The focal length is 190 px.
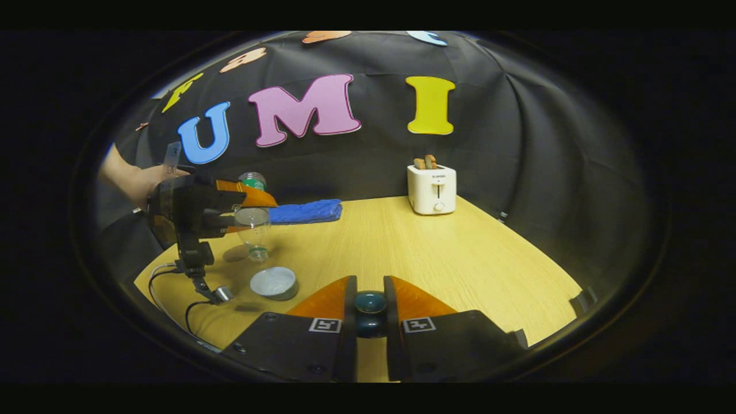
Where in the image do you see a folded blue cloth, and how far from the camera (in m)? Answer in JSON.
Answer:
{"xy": [305, 211], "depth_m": 0.673}

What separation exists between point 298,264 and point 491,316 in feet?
1.334

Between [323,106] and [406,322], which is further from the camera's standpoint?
[323,106]

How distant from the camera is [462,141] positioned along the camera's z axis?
60.7 centimetres

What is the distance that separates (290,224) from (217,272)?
33.3cm

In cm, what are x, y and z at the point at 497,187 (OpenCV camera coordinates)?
(58.6, -12.4, 68.7)

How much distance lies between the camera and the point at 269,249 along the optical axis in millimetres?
464

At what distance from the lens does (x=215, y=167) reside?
1.932 ft

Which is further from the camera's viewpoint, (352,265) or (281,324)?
(352,265)

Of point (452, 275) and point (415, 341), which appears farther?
point (452, 275)

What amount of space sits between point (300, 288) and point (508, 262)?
0.430 metres

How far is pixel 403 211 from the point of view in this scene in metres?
0.634

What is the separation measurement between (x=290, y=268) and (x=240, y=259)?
0.188m

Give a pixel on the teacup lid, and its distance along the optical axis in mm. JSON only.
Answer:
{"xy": [369, 306], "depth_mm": 103}

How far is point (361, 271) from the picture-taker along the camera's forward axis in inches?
13.99

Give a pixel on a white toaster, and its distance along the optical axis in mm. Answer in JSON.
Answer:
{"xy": [432, 188], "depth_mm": 514}

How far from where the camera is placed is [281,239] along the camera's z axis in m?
0.518

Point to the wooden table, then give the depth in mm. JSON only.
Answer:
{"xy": [414, 246], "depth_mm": 418}

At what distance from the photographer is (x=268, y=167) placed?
0.644m

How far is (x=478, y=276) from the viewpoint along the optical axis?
0.925 feet

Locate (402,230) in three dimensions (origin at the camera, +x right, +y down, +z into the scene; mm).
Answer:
(94, 60, 503)
